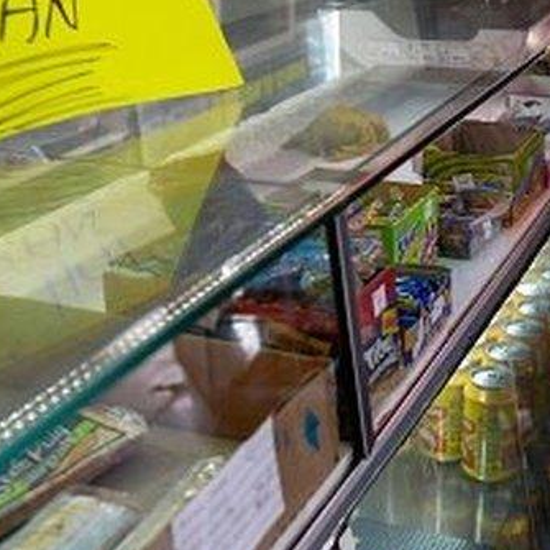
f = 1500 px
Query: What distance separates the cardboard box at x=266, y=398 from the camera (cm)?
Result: 105.5 centimeters
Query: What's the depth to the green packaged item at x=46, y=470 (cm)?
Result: 94.9 centimeters
